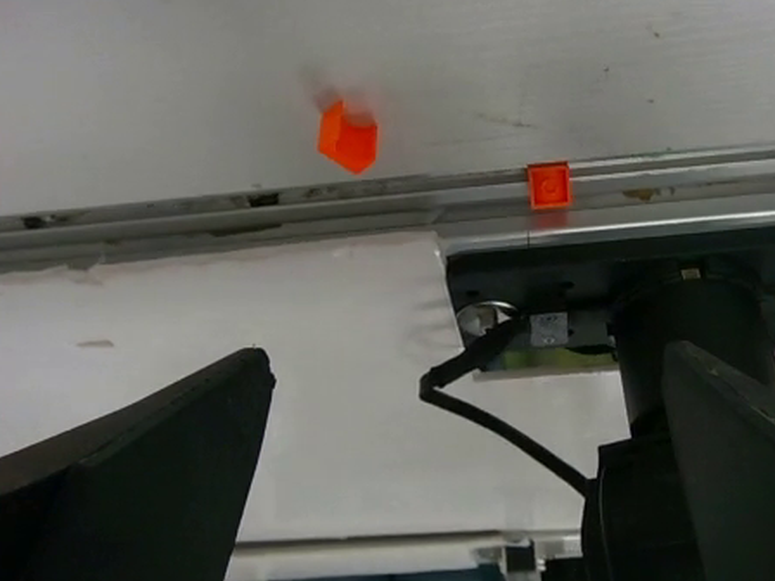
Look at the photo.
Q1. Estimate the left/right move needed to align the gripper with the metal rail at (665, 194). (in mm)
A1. Probably 77 millimeters to the right.

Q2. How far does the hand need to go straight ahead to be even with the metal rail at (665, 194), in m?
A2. About 0.121 meters along the axis.

